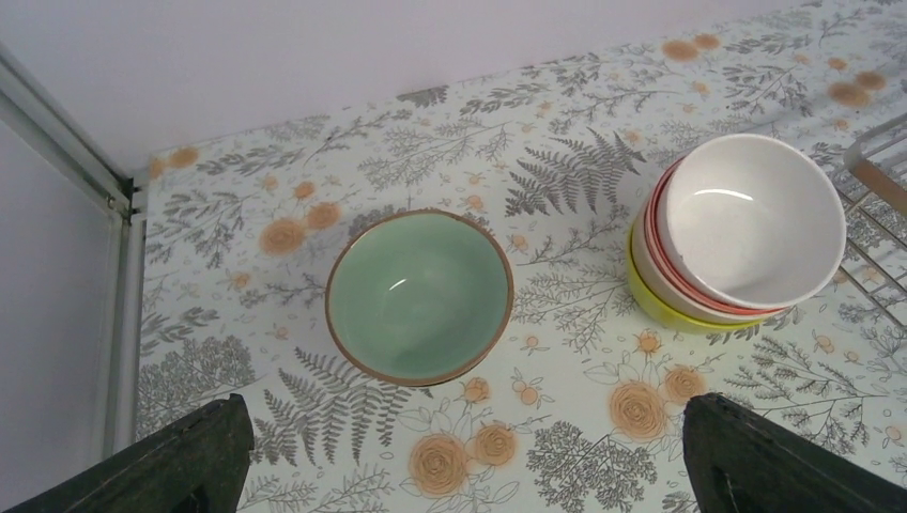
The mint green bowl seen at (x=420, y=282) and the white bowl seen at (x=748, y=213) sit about 24.4cm from each other.
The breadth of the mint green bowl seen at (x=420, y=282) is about 11.9cm.
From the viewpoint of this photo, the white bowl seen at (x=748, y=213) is 33.4cm away.
